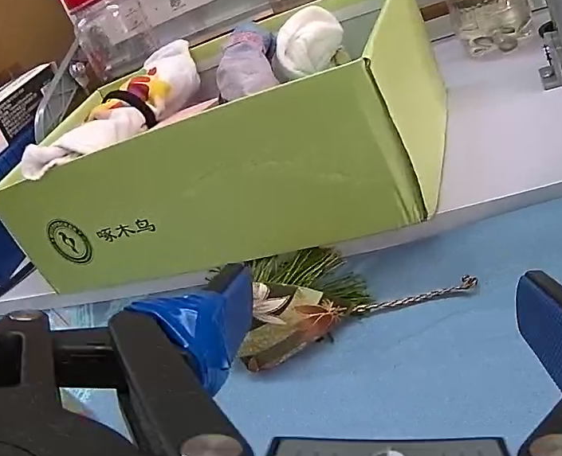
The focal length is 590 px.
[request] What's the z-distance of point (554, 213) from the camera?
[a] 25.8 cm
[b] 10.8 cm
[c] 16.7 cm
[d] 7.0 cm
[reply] a
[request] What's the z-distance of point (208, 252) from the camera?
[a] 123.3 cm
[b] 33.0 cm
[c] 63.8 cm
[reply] b
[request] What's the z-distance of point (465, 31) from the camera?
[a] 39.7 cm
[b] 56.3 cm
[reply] a
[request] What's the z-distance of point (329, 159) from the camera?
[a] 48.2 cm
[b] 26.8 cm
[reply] b
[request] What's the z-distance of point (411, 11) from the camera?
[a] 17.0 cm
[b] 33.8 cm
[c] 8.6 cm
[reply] b
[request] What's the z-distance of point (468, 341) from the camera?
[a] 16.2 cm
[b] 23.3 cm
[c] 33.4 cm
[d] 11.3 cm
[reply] b
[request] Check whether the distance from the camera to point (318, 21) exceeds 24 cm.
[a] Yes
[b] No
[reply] a
